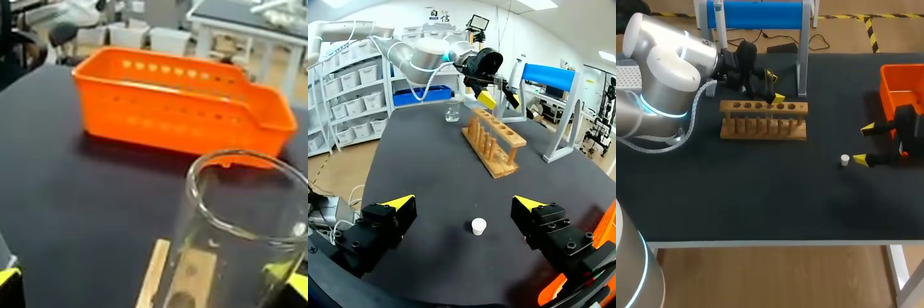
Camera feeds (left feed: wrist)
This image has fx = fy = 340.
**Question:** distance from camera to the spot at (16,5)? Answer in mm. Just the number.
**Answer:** 1708

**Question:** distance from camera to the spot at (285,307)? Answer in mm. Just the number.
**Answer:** 90

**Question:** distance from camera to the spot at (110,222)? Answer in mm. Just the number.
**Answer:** 325

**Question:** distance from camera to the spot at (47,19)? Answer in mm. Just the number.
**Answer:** 2232

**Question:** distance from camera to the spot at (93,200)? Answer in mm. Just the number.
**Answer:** 350

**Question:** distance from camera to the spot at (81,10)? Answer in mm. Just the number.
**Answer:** 2227

